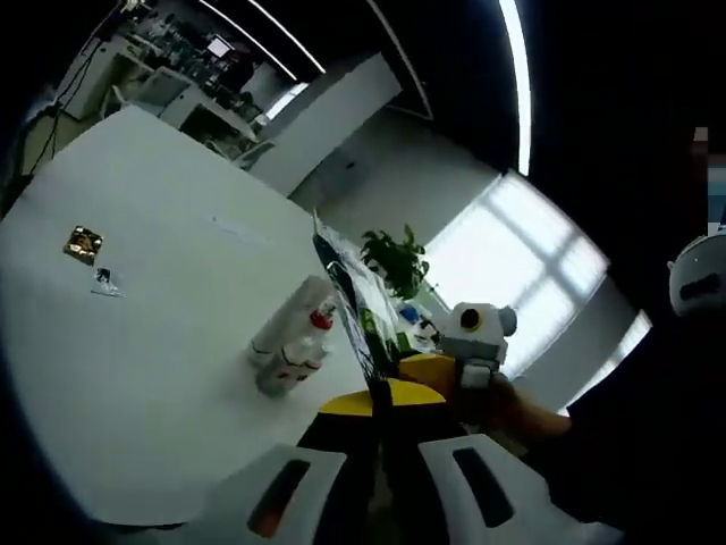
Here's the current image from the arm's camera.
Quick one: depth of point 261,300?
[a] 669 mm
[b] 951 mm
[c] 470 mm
[c] 470 mm
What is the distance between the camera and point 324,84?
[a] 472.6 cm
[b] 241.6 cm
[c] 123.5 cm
[b] 241.6 cm
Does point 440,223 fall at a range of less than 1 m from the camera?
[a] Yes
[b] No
[b] No
